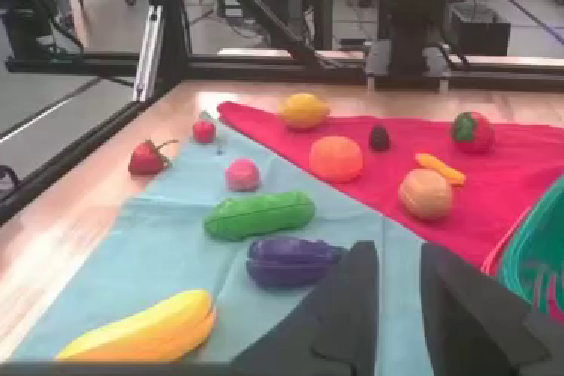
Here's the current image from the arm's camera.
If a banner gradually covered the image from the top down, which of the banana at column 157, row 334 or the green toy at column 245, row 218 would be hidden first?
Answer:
The green toy.
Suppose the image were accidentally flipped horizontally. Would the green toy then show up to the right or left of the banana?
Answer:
Left.
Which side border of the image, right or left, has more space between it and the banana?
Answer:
Right.
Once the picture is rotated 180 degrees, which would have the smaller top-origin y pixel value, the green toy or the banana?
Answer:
The banana.
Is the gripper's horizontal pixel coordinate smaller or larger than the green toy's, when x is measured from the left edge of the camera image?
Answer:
Larger.
